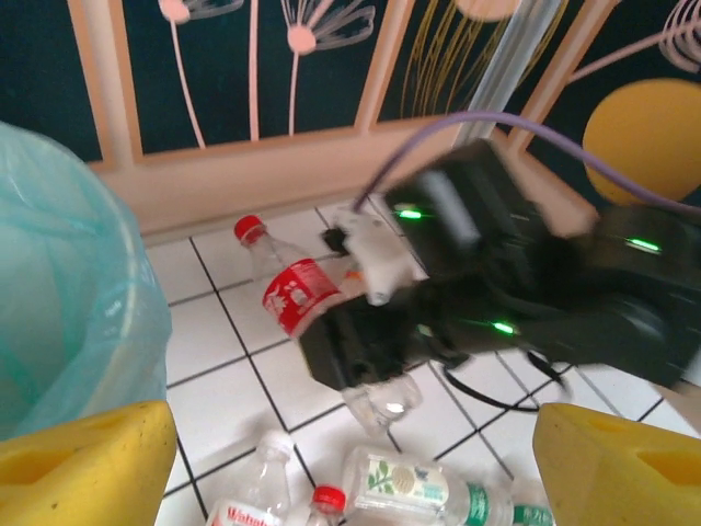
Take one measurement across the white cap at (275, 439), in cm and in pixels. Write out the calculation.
Real span ~ 3.0 cm
Opposite edges: (263, 435), (293, 446)
Span in pixels = sqrt((293 - 263)**2 + (446 - 435)**2) = 32 px
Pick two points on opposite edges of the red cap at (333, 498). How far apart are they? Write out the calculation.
Real span ~ 2.9 cm
Opposite edges: (315, 491), (346, 503)
Span in pixels = sqrt((346 - 315)**2 + (503 - 491)**2) = 33 px
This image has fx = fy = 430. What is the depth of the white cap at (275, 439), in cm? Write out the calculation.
Distance from the camera = focal length * real span / span in pixels = 430 * 3.0 / 32 = 40.3 cm
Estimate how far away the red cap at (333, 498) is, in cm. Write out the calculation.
Distance from the camera = focal length * real span / span in pixels = 430 * 2.9 / 33 = 37.8 cm
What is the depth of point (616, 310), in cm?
18.3
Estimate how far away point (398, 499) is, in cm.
38.4
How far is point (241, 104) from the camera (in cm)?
53.5
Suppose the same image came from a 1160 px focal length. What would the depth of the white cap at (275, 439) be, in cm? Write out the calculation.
Distance from the camera = focal length * real span / span in pixels = 1160 * 3.0 / 32 = 108.8 cm
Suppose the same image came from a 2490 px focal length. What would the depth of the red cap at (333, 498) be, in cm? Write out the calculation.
Distance from the camera = focal length * real span / span in pixels = 2490 * 2.9 / 33 = 218.8 cm
